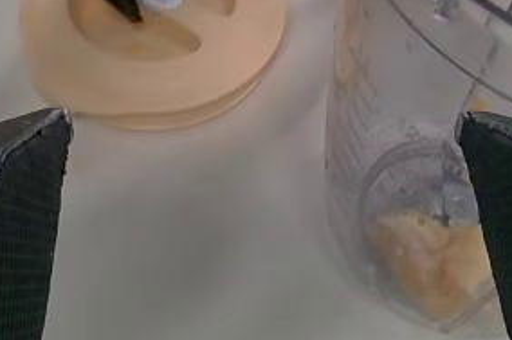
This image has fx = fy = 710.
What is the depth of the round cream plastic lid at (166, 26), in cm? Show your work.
Actual size ≈ 13.4 cm
Edges: (20, 26), (283, 26)
Size in the image = 283 - 20 = 263 px
Distance from the camera = focal length * actual size / size in the image = 710 * 13.4 / 263 = 36.2 cm
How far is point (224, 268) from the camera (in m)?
0.291
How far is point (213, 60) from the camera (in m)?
0.341
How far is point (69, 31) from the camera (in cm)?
35.1
